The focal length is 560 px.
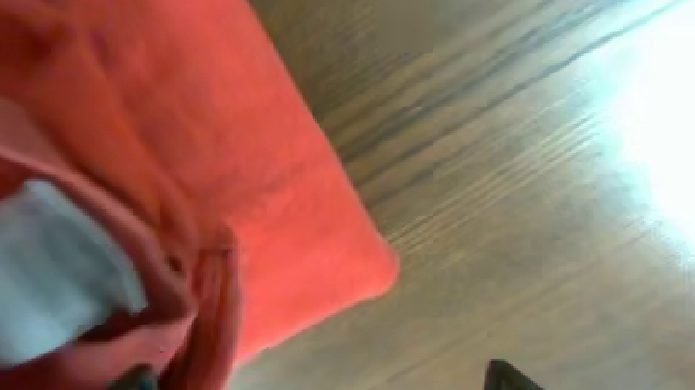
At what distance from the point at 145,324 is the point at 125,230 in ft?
0.069

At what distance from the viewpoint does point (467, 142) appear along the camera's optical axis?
18.9cm

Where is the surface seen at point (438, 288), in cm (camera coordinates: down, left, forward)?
(3.5, -3.4, 20.8)

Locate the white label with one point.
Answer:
[9,290]

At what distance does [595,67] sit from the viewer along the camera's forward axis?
7.20 inches

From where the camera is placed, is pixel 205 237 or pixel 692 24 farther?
pixel 692 24

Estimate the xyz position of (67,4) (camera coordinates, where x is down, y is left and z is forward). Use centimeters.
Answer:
(-4.6, 6.8, 13.1)

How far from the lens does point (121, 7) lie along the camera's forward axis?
5.23 inches

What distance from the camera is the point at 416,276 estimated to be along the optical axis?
205 mm

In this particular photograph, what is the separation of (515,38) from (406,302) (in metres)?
0.100

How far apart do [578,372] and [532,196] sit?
0.083 meters

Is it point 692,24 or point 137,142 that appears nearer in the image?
point 137,142

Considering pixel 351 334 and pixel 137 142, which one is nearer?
pixel 137 142

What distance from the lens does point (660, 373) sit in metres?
0.231

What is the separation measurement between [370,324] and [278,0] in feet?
0.396

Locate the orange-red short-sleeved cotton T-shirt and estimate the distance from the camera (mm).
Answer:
[273,196], 149 mm

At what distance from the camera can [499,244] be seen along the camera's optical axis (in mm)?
203

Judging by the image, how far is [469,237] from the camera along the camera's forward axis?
201 mm

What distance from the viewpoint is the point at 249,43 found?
0.143 meters
